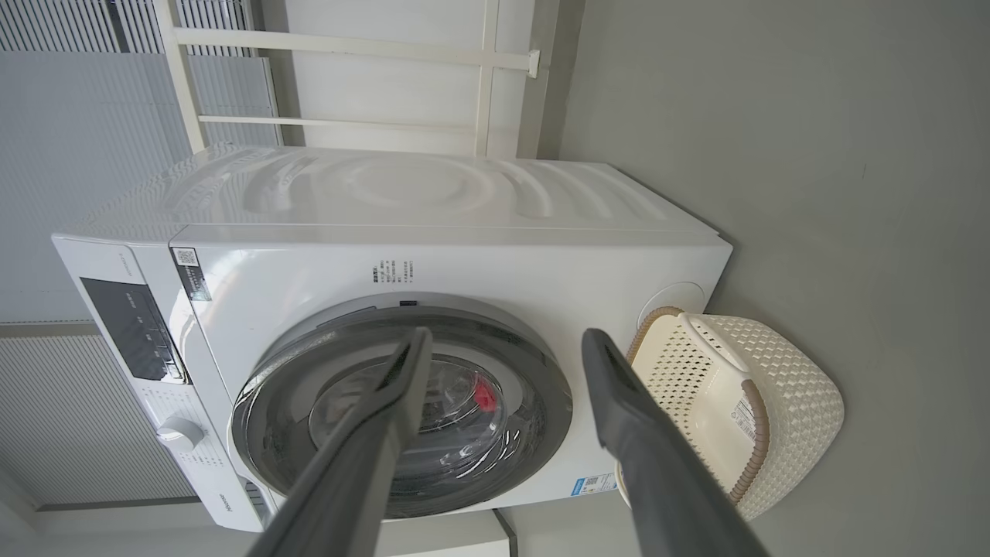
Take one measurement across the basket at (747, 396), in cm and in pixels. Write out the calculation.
Real size ≈ 22.7 cm
Edges: (683, 311), (806, 474)
Apparent size = √((806 − 683)² + (474 − 311)²) = 204 px
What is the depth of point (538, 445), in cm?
65.2
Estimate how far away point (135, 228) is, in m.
0.42
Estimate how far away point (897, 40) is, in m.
0.34
